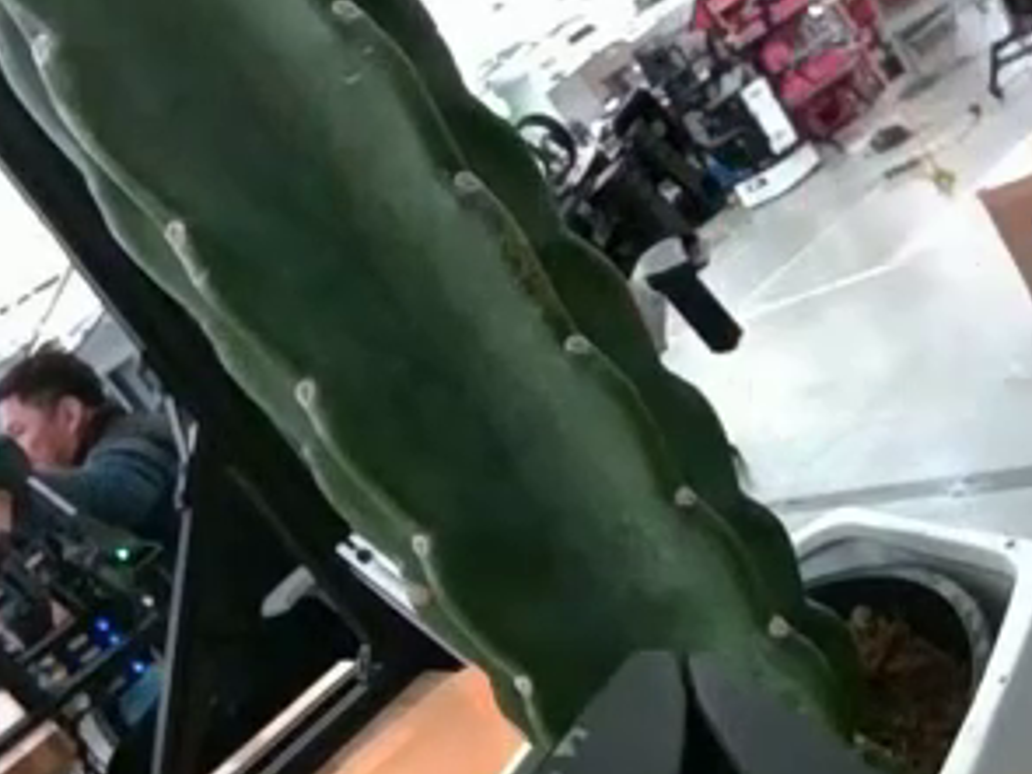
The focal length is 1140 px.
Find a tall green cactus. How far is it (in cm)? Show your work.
Position in the image: (323, 201)
Endpoints: (258, 401), (544, 188)
Size in pixels = sqrt((544 - 258)**2 + (401 - 188)**2) = 357 px
Physical size ~ 6.0 cm
Distance = focal length * physical size / size in pixels = 1140 * 6.0 / 357 = 19.2 cm
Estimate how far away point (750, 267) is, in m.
5.32
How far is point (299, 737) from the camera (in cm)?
83.0
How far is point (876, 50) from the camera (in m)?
5.79
